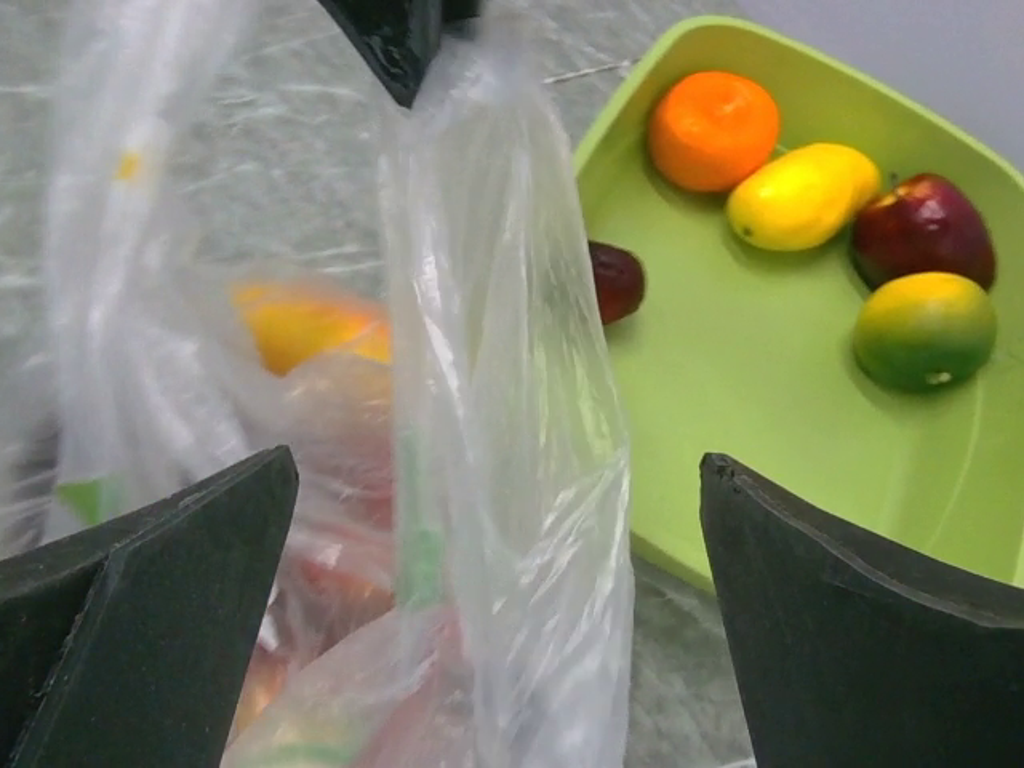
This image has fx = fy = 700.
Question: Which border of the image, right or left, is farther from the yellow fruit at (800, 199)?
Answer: left

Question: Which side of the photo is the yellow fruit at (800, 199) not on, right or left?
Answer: left

